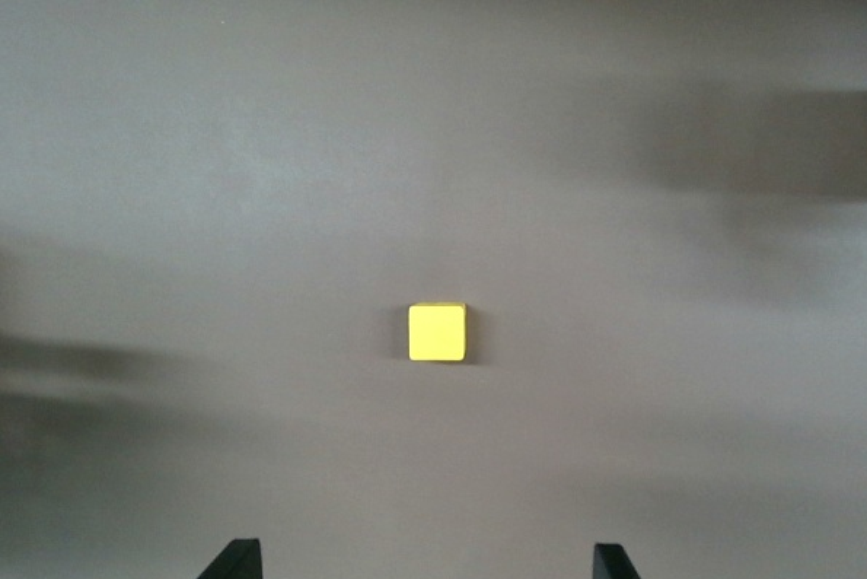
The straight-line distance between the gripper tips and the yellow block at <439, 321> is 35.8 centimetres.
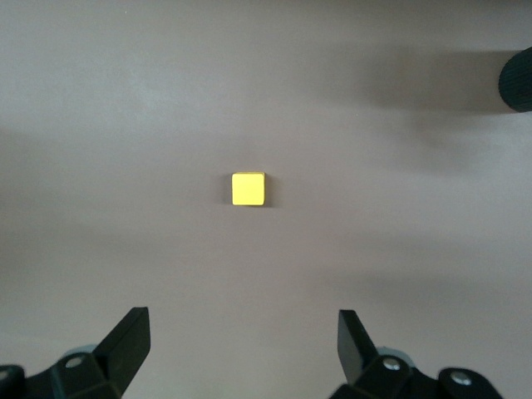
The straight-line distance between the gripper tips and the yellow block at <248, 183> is 35.8 centimetres.
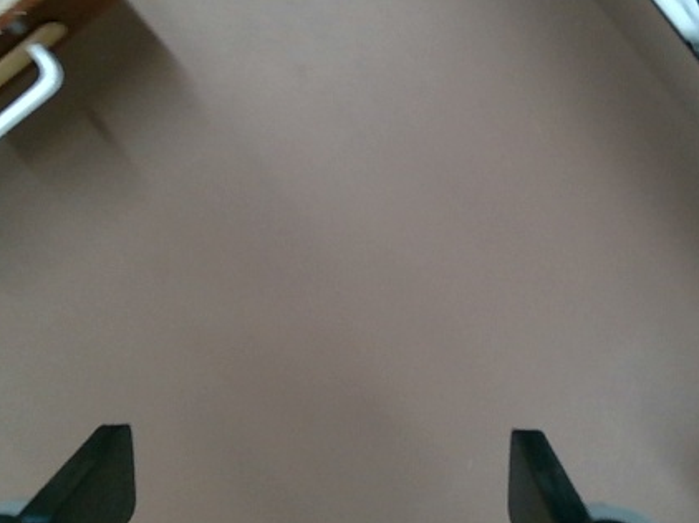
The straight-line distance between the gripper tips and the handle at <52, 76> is 39.9 centimetres.
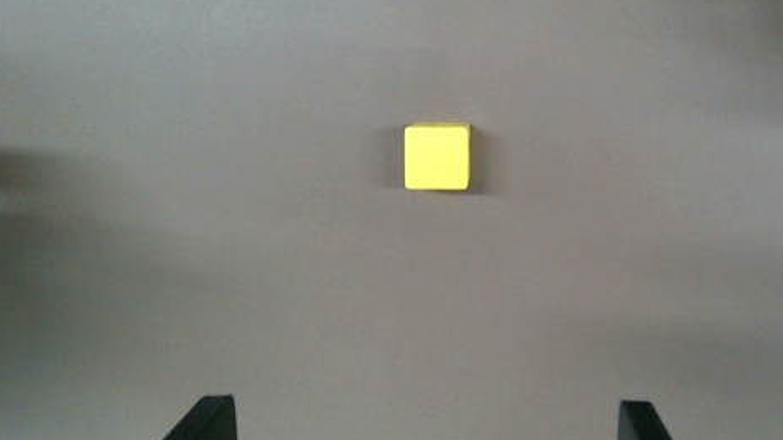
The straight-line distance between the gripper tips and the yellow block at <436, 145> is 35.9 centimetres.
